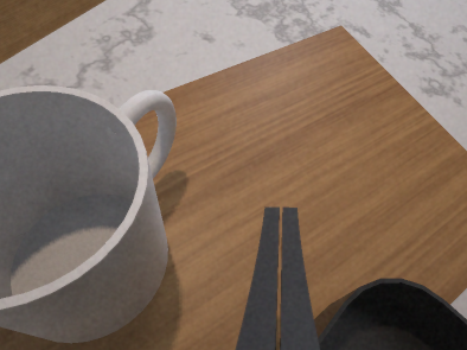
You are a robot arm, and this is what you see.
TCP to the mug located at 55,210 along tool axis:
0.062 metres
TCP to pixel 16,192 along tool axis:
0.036 metres
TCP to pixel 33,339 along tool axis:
0.014 metres
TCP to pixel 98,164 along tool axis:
0.052 metres
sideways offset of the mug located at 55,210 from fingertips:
Left by 0.133 metres
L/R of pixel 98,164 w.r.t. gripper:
Left
